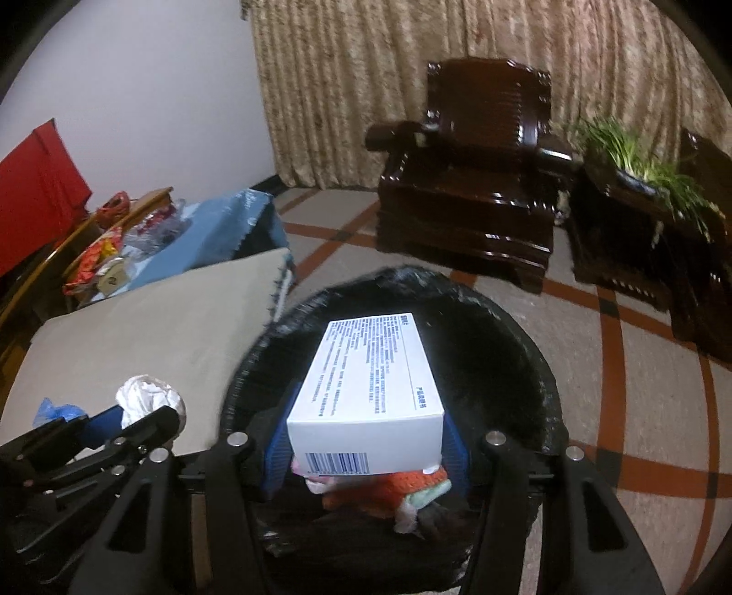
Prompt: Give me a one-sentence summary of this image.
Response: Robot gripper jaws are holding a white printed box over a black-lined bin, next to a covered table in a room with dark wooden furniture and patterned curtains.

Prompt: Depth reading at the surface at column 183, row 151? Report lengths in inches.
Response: 59.6 in

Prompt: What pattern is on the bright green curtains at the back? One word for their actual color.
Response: Beige

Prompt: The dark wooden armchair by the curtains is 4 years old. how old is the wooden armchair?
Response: 4 years old

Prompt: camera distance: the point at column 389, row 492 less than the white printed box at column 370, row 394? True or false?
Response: false

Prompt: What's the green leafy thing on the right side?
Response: It's a potted plant.

